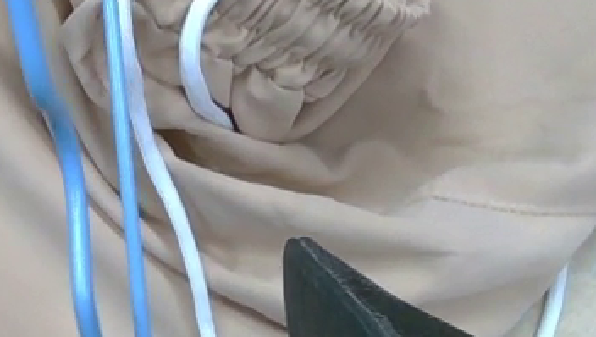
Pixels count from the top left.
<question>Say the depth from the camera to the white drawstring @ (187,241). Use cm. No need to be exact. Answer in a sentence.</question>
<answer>Seen from the camera, the white drawstring @ (187,241) lies at a depth of 23 centimeters.</answer>
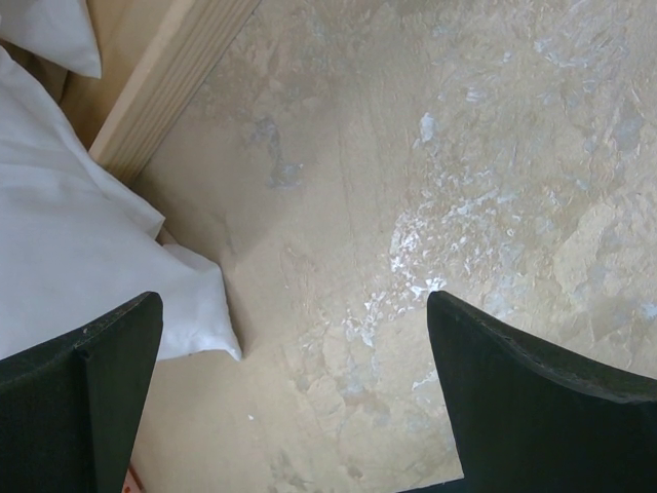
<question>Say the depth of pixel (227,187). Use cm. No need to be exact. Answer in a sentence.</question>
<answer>Seen from the camera, pixel (227,187) lies at a depth of 36 centimeters.</answer>
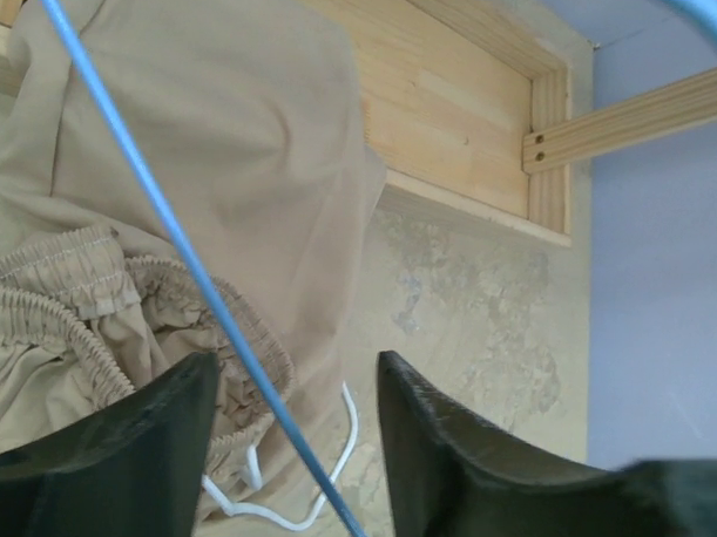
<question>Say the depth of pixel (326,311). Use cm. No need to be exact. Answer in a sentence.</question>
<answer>Seen from the camera, pixel (326,311) lies at a depth of 37 centimeters.</answer>
